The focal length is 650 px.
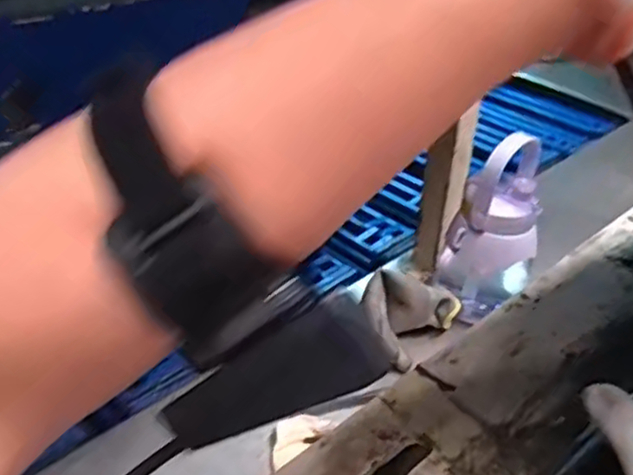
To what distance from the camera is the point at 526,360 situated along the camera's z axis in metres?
0.533

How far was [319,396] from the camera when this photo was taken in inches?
7.75

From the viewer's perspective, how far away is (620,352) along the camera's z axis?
21.23 inches

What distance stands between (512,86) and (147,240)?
1.441 m

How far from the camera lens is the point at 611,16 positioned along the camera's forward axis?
15.8 centimetres

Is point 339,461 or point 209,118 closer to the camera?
point 209,118

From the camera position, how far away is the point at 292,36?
17.9 centimetres

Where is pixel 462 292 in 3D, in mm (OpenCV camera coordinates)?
(192, 73, 857)

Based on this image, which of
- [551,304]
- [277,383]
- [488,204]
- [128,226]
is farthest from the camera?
[488,204]

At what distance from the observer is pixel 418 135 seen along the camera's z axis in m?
0.192

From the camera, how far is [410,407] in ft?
1.595

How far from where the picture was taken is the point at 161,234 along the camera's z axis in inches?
6.69

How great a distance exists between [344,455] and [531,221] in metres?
0.397

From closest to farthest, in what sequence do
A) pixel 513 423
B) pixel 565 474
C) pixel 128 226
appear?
1. pixel 128 226
2. pixel 565 474
3. pixel 513 423

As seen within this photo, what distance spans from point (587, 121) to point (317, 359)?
1382mm

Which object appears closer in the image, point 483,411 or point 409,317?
point 483,411

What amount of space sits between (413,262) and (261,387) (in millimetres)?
701

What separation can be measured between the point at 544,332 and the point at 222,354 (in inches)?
17.07

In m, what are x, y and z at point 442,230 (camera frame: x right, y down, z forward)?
(0.160, -0.009, 0.826)

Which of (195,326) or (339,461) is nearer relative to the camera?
(195,326)

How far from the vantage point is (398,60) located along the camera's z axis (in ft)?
0.591

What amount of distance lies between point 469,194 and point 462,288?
16.3cm

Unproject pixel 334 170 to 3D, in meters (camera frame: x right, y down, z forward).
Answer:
(0.005, -0.019, 0.186)
